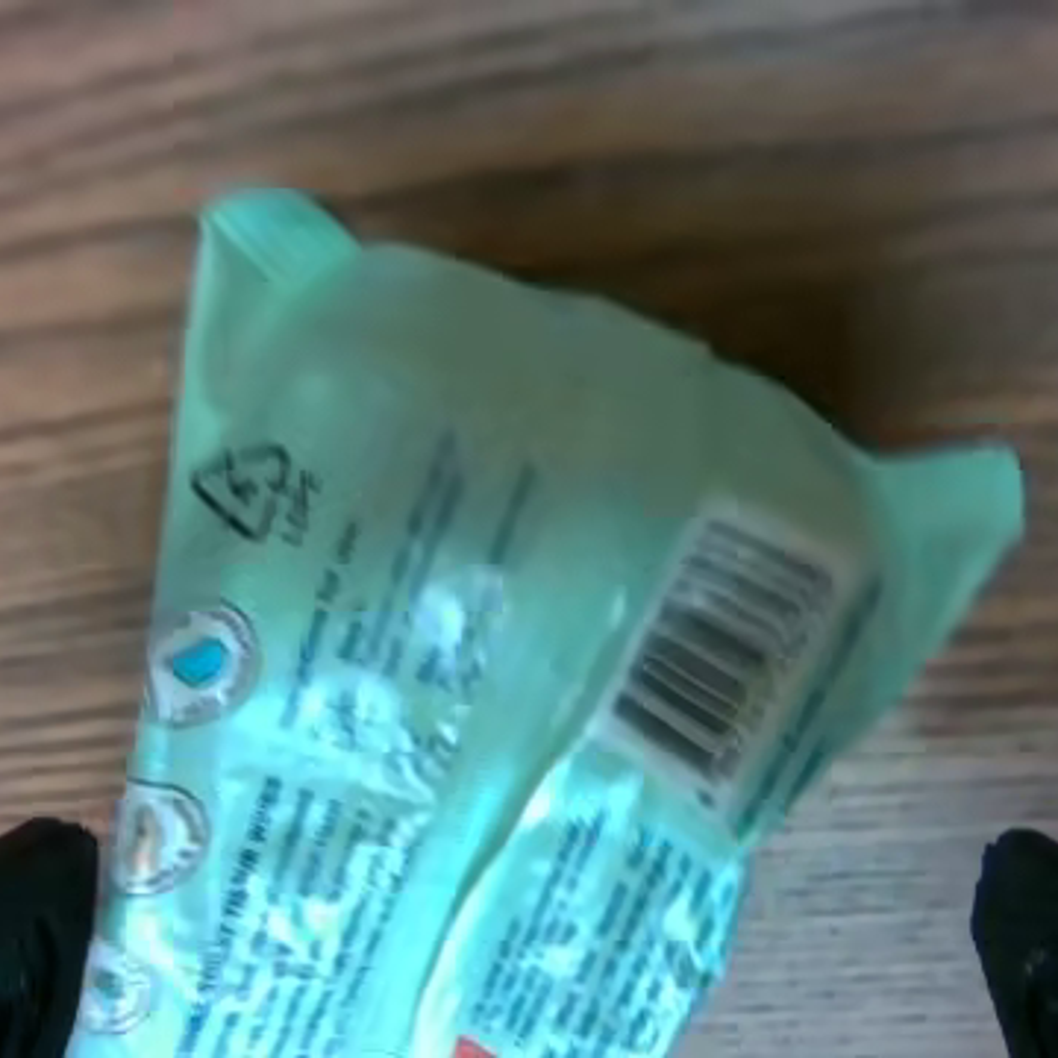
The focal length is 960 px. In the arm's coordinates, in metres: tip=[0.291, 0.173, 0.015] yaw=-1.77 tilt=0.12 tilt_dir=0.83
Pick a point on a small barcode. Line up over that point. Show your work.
Small barcode: pixel (742, 603)
Spot straight below the gripper: (539, 875)
Error right in the image ≈ 0.017 m
Error up in the image ≈ 0.033 m
Image right, in the arm's axes = (cos(yaw), sin(yaw)) = (cos(-1.77), sin(-1.77)) = (-0.198, -0.980)
Image up, in the arm's axes = (-sin(yaw), cos(yaw)) = (0.980, -0.198)
Move = error right × image right + error up × image up = 0.017 × (-0.198, -0.980) + 0.033 × (0.980, -0.198) = (0.029, -0.023) m
Goal = tip + move = (0.291, 0.173) + (0.029, -0.023) = (0.320, 0.150) m
Length of the move = √(0.029² + (-0.023)²) = 0.037 m
Lined up before moving (within 0.02 m)? 0.037 ≥ 0.02, so no
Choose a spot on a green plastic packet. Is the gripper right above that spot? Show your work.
Green plastic packet: pixel (559, 592)
Spot straight below the gripper: (539, 875)
Error right in the image ≈ 0.002 m
Error up in the image ≈ 0.033 m
Image right, in the arm's axes = (cos(yaw), sin(yaw)) = (cos(-1.77), sin(-1.77)) = (-0.198, -0.980)
Image up, in the arm's axes = (-sin(yaw), cos(yaw)) = (0.980, -0.198)
Move = error right × image right + error up × image up = 0.002 × (-0.198, -0.980) + 0.033 × (0.980, -0.198) = (0.032, -0.008) m
Goal = tip + move = (0.291, 0.173) + (0.032, -0.008) = (0.323, 0.165) m
Length of the move = √(0.032² + (-0.008)²) = 0.033 m
Lined up (within 0.02 m)? 0.033 ≥ 0.02, so no
